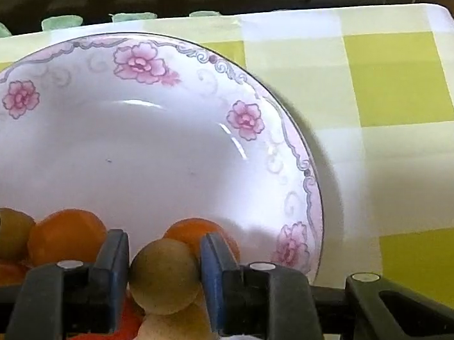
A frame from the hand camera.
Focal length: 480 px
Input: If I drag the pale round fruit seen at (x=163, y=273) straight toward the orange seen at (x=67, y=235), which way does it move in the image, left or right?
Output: left
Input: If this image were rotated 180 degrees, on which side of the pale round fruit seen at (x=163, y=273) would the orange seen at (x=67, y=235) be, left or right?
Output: right
